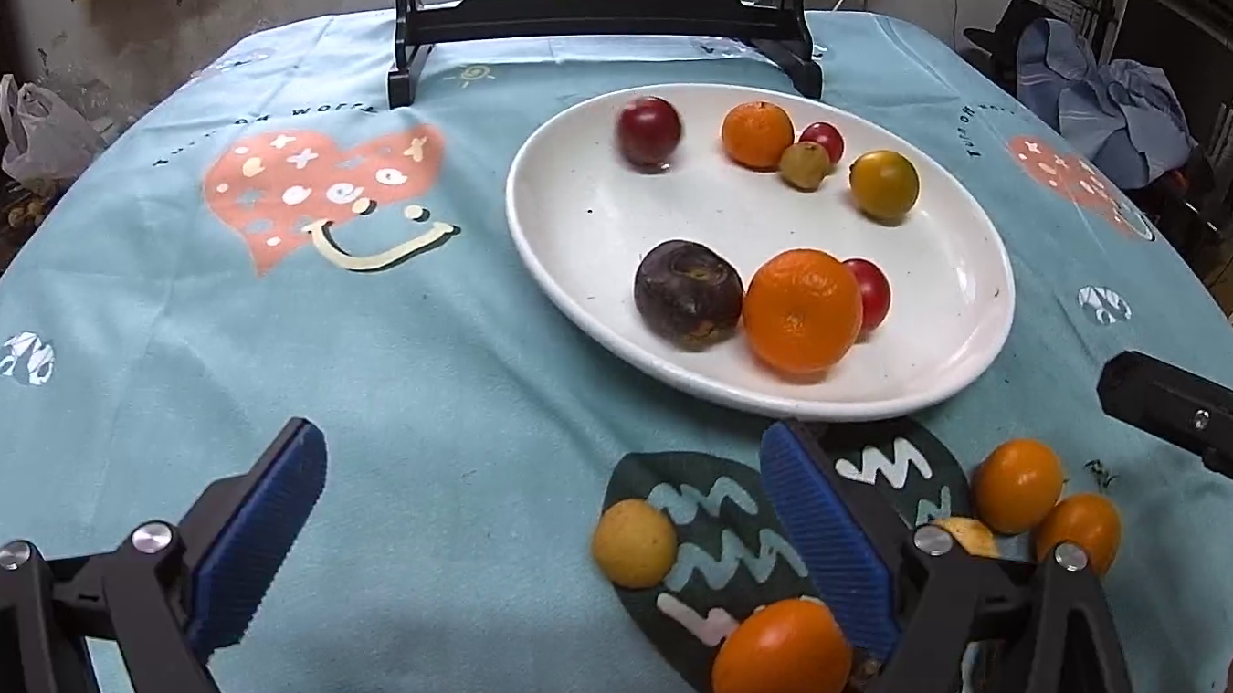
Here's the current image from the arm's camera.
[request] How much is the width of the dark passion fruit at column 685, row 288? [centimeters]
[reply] About 4.4 centimeters, judging by the image.
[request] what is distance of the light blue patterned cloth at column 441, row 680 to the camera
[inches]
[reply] Around 5.0 inches.
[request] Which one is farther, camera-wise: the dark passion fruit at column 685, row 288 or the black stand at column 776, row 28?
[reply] That's the black stand.
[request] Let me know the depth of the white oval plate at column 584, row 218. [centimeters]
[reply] Depth: 28.1 centimeters.
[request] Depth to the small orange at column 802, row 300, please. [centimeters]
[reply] The depth is 18.1 centimeters.
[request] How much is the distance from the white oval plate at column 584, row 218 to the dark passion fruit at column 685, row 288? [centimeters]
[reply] Looks like 8.8 centimeters.
